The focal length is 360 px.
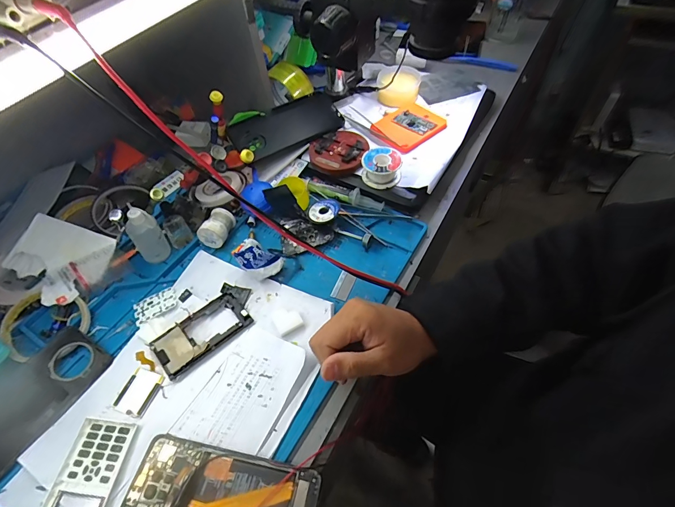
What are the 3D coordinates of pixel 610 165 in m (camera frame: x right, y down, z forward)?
(1.094, -0.350, 1.433)

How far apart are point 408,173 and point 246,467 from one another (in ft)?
1.309

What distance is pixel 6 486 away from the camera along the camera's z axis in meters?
0.321

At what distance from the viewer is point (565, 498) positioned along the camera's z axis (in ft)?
0.893

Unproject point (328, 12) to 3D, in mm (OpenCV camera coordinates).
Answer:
(-11, -308, 457)

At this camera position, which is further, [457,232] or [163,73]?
[457,232]

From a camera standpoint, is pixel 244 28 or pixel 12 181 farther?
pixel 12 181

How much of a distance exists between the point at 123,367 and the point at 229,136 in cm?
33.1

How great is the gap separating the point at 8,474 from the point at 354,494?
81.5 cm

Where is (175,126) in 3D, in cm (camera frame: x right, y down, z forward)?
(-26.7, -21.0, 59.1)

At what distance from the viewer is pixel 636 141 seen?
4.479 feet

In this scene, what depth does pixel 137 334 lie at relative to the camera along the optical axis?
40.0 cm

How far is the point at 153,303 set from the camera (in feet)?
1.386

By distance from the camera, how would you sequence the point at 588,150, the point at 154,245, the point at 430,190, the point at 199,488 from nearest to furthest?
the point at 199,488
the point at 154,245
the point at 430,190
the point at 588,150

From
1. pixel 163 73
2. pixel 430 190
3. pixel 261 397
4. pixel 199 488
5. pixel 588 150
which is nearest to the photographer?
pixel 199 488

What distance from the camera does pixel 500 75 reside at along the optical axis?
69.5 centimetres

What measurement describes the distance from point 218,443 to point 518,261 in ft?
1.139

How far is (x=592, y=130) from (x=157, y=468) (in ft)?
5.887

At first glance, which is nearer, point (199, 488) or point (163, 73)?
point (199, 488)

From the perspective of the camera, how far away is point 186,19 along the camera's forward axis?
497 mm

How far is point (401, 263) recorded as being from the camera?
44.7cm

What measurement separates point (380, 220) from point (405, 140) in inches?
5.73

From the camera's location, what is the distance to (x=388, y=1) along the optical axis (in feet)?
1.468
